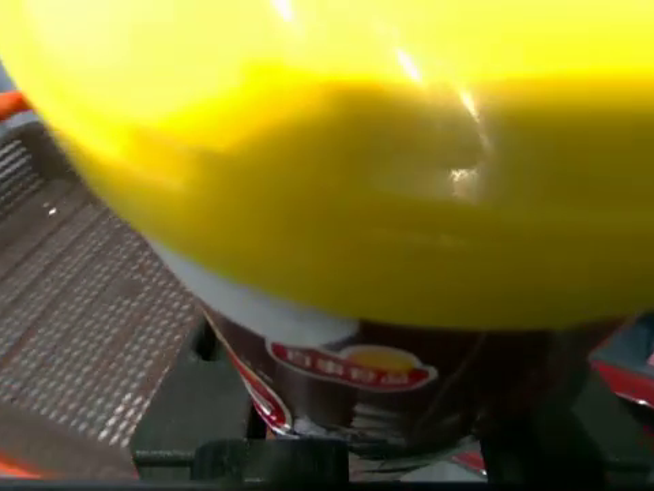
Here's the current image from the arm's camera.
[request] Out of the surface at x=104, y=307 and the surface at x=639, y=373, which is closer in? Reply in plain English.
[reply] the surface at x=104, y=307
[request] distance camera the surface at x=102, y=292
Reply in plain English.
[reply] 48.2 centimeters from the camera.
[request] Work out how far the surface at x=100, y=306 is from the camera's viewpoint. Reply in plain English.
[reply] Approximately 47.0 centimeters.
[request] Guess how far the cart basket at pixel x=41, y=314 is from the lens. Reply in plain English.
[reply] Maybe 46.8 centimeters.
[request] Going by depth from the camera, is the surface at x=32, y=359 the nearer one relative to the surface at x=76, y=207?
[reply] yes
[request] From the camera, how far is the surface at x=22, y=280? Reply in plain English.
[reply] Looks like 49.7 centimeters.
